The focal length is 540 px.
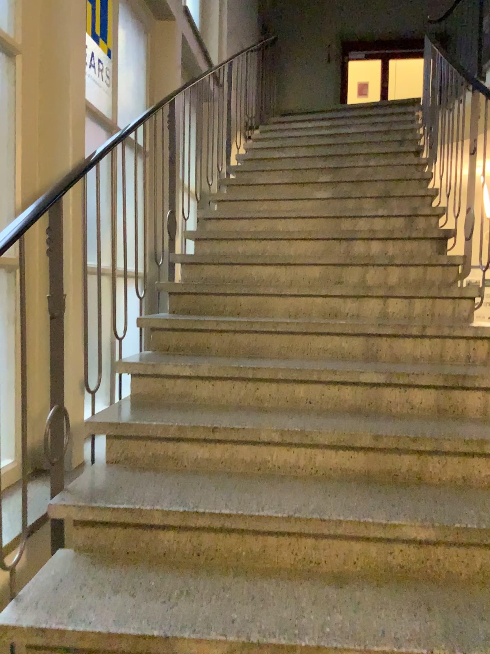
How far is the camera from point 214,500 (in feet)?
5.34

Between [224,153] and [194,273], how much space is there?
1883 mm

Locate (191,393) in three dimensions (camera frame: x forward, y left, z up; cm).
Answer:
(212, 21, -29)

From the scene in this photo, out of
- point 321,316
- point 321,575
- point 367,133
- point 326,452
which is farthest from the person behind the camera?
point 367,133

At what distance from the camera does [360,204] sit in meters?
3.72

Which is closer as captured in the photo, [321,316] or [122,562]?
[122,562]

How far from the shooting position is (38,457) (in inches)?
84.1

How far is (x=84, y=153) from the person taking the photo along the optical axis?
2.33 m

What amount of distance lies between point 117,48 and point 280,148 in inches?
66.6

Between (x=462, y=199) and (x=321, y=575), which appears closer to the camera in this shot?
(x=321, y=575)

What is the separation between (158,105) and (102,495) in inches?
81.2

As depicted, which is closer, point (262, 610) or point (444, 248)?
point (262, 610)

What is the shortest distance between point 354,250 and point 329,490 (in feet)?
5.74

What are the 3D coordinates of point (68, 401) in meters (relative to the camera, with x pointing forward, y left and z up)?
(1.70, 0.55, -0.25)

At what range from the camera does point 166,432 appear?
189cm

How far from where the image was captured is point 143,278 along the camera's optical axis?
258 centimetres

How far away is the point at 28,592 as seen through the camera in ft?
4.53

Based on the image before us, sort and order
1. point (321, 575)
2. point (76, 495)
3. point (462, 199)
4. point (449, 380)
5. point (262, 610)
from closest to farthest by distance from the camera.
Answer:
point (262, 610) < point (321, 575) < point (76, 495) < point (449, 380) < point (462, 199)

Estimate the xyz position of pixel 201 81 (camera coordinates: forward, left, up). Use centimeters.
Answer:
(409, 32, 179)

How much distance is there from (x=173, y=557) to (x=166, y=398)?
2.24 feet

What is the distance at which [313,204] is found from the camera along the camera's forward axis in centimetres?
377

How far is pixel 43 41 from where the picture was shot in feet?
7.43

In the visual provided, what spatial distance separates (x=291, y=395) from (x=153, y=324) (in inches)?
32.0
